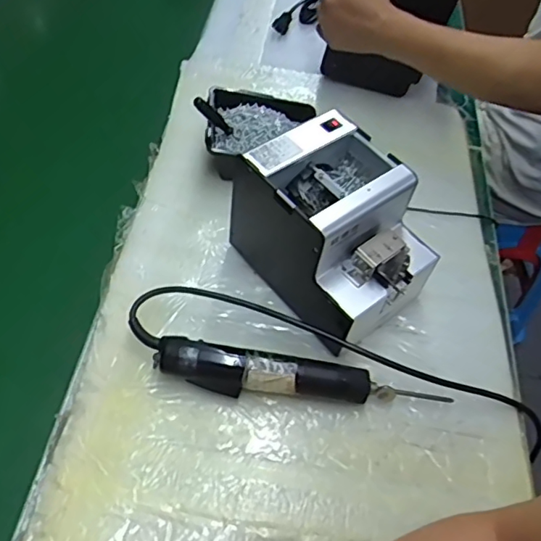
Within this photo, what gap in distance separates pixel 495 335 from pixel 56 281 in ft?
1.781

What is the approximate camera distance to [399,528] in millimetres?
471

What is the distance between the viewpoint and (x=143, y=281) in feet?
1.912

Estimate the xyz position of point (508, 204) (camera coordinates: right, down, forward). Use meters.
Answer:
(0.452, -0.126, 1.048)

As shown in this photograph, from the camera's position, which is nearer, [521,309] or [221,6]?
[221,6]

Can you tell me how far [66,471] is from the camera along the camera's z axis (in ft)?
1.544

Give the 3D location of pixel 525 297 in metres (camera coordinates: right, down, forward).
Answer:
(0.603, 0.064, 1.302)

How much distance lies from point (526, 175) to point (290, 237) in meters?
0.666

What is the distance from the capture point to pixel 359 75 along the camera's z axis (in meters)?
0.805

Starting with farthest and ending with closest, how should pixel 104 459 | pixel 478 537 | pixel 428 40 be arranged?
pixel 428 40 → pixel 104 459 → pixel 478 537

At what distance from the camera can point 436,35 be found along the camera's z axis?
2.222 feet

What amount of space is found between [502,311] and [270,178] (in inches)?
11.91

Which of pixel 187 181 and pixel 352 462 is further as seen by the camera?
pixel 187 181

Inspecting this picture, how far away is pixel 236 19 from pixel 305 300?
0.602 meters

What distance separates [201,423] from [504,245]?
2.883 feet

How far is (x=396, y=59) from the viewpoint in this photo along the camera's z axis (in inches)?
28.96

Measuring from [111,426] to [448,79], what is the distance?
593 mm

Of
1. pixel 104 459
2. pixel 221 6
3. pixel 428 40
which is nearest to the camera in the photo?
pixel 104 459

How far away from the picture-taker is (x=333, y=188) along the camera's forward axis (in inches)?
20.90

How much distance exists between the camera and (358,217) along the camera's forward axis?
1.637 ft

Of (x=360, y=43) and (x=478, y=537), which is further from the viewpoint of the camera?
(x=360, y=43)

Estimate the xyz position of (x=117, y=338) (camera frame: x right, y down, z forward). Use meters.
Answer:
(-0.152, 0.067, 0.546)

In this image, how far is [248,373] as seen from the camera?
19.95 inches
